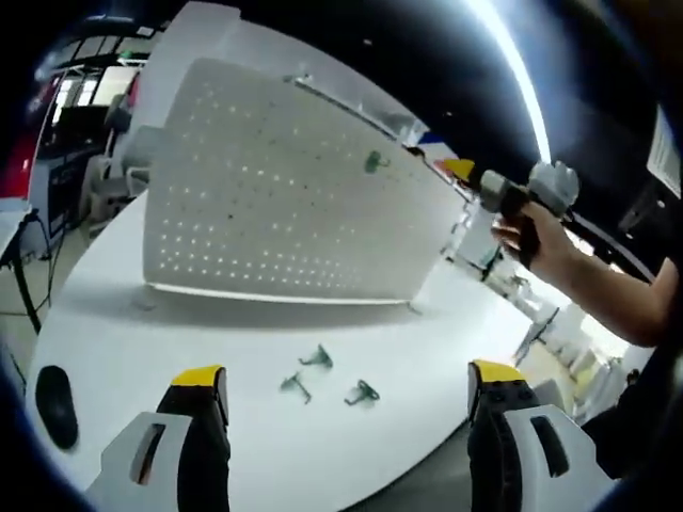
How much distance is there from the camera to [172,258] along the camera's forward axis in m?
0.285

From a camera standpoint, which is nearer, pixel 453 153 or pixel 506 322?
pixel 506 322

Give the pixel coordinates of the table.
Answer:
(129, 331)

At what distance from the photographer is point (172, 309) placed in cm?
27.6

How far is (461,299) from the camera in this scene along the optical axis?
3.342ft

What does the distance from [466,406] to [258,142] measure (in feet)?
1.932

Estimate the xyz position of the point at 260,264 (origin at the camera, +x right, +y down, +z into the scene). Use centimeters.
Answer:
(-14.7, 0.5, 37.8)

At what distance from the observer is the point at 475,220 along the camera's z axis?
448.0 cm

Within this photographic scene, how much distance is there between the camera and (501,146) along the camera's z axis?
2.759 m

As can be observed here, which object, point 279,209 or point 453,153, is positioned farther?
point 453,153

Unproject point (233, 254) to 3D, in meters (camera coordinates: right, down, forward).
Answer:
(-0.185, -0.011, 0.342)

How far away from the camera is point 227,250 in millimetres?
333

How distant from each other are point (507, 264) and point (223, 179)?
5.270 m

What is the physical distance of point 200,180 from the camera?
0.845 ft

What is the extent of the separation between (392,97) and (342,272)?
3429 mm

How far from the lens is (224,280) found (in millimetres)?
355

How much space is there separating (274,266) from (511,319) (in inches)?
55.73

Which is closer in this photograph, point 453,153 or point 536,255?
point 536,255
